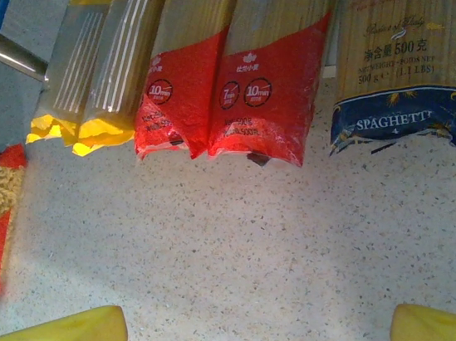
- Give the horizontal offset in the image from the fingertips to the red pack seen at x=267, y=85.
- 0.3in to the right, more or less.
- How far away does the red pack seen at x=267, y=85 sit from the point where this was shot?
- Around 8.4in.
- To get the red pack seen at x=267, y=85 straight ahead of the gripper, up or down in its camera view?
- Looks like up.
